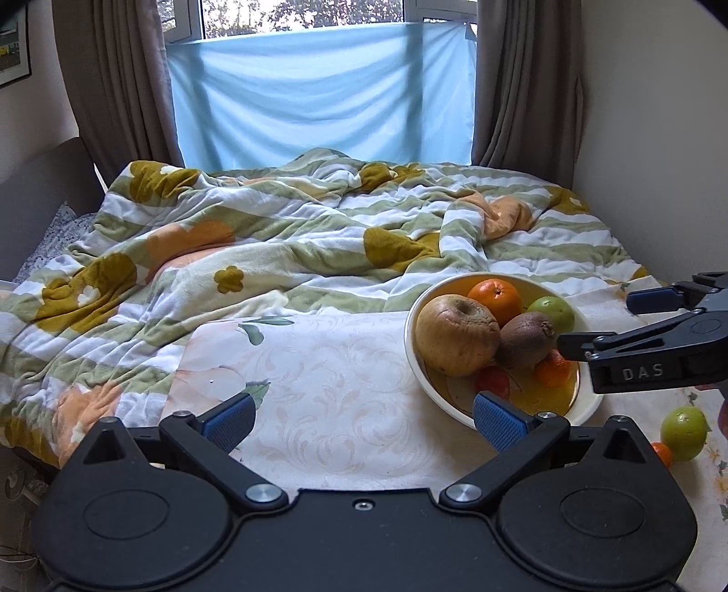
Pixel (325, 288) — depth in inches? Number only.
26

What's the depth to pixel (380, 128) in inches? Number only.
50

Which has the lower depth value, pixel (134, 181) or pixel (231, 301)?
pixel (231, 301)

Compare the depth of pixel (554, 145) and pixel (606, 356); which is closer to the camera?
pixel (606, 356)

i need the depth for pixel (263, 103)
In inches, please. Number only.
46

